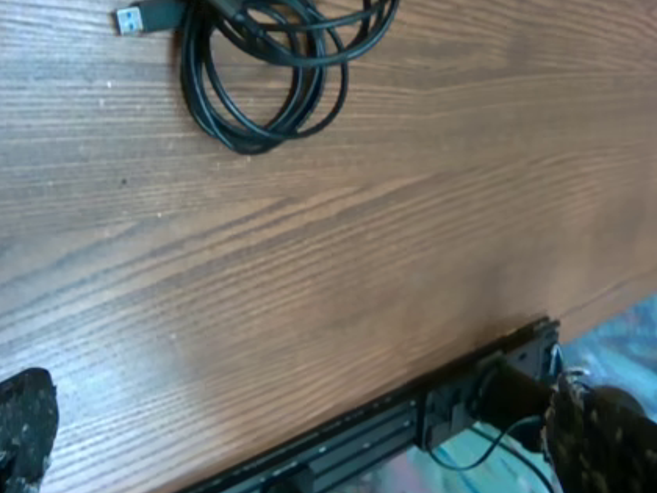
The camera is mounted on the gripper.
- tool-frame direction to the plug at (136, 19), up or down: up
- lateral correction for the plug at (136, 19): left
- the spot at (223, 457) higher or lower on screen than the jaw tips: lower
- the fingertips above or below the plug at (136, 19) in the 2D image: below
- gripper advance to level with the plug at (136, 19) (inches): 8.6
